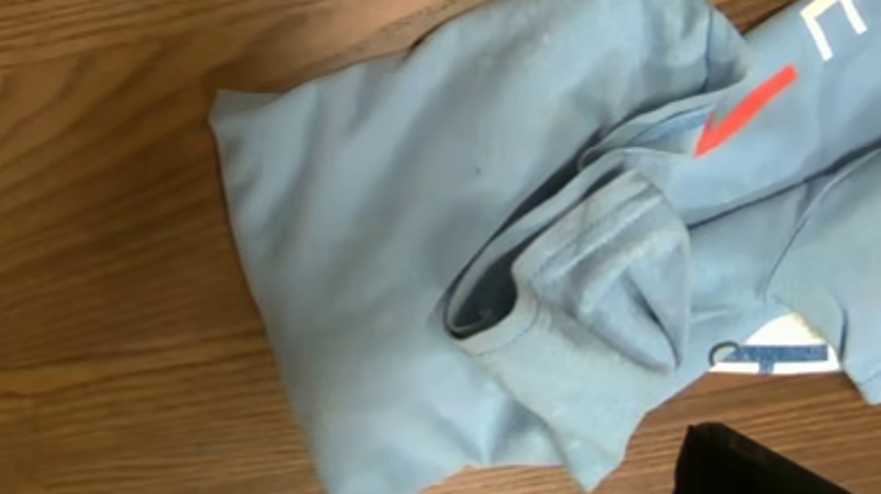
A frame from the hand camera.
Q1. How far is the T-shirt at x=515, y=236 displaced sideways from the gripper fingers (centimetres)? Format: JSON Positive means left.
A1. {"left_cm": -6.9}

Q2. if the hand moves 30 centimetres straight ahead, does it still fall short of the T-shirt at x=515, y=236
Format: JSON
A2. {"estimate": false}

